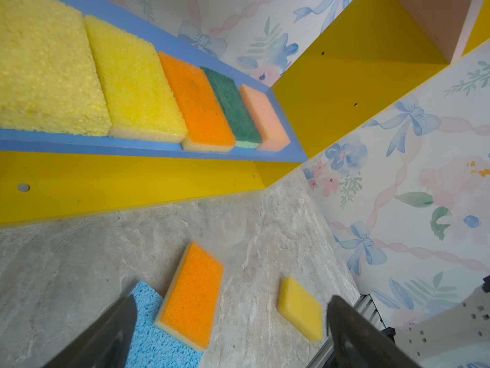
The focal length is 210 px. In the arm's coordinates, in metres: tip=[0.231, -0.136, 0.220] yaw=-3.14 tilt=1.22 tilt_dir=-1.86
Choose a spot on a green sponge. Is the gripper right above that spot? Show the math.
Green sponge: pixel (241, 123)
Going straight down, the gripper lands at: (107, 339)
Gap right in the picture ≈ 0.058 m
Gap up in the picture ≈ 0.228 m
Picture right, in the arm's axes = (cos(yaw), sin(yaw)) = (cos(-3.14), sin(-3.14)) = (-1.000, -0.002)
Picture up, in the arm's axes = (-sin(yaw), cos(yaw)) = (0.002, -1.000)
Move = gap right * picture right + gap up * picture up = 0.058 * (-1.000, -0.002) + 0.228 * (0.002, -1.000) = (-0.058, -0.228) m
Target = tip + move = (0.231, -0.136) + (-0.058, -0.228) = (0.173, -0.364) m
Distance to move = sqrt((-0.058)^2 + (-0.228)^2) = 0.235 m
Lined up (within 0.02 m)? 0.235 >= 0.02, so no
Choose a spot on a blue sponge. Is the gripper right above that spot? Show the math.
Blue sponge: pixel (157, 350)
Going straight down, the gripper lands at: (107, 339)
Gap right in the picture ≈ 0.054 m
Gap up in the picture ≈ -0.010 m
Picture right, in the arm's axes = (cos(yaw), sin(yaw)) = (cos(-3.14), sin(-3.14)) = (-1.000, -0.002)
Picture up, in the arm's axes = (-sin(yaw), cos(yaw)) = (0.002, -1.000)
Move = gap right * picture right + gap up * picture up = 0.054 * (-1.000, -0.002) + (-0.010) * (0.002, -1.000) = (-0.054, 0.010) m
Target = tip + move = (0.231, -0.136) + (-0.054, 0.010) = (0.177, -0.126) m
Distance to move = sqrt((-0.054)^2 + 0.010^2) = 0.055 m
Lined up (within 0.02 m)? 0.055 >= 0.02, so no
